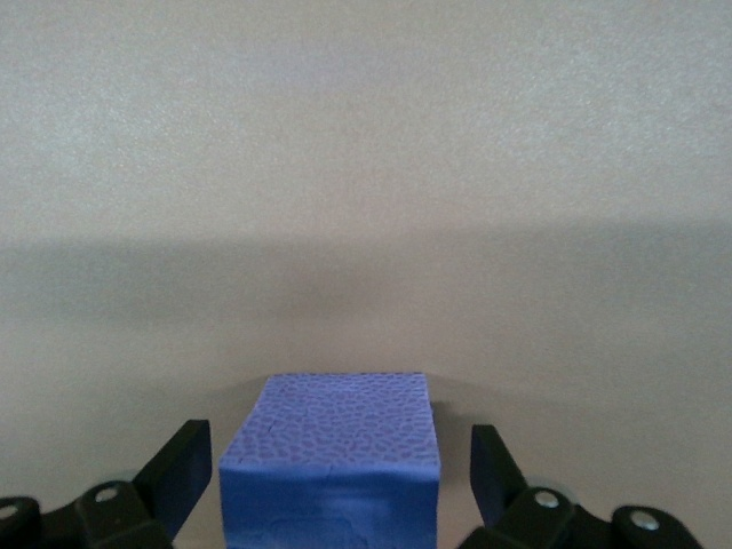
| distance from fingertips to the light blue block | 6 cm. |
